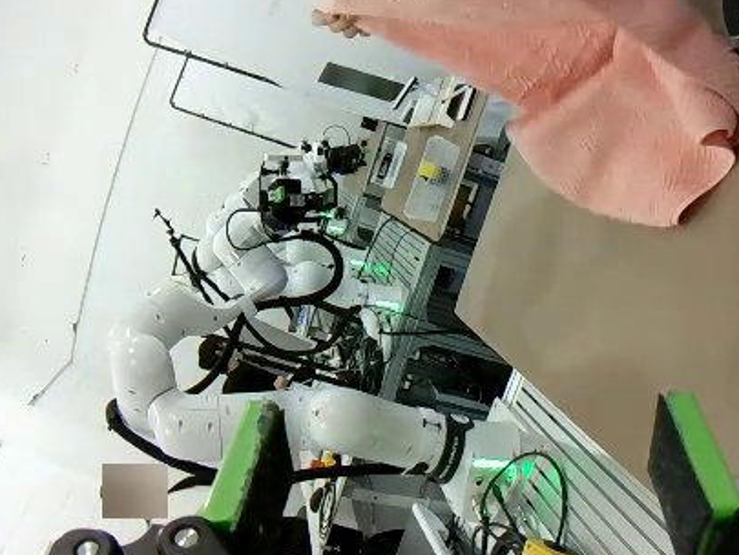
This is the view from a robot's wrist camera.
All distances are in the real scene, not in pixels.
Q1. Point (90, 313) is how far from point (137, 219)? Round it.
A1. 0.7 m

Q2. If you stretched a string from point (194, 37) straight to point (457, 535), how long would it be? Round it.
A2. 3.3 m

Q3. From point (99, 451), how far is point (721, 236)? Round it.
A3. 4.1 m

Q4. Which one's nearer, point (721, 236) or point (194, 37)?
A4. point (721, 236)

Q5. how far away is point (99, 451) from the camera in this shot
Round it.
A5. 4.0 m

